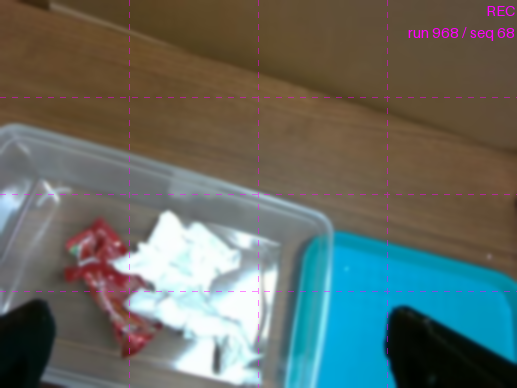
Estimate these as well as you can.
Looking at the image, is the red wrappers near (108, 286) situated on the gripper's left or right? left
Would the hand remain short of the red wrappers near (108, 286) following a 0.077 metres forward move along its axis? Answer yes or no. yes
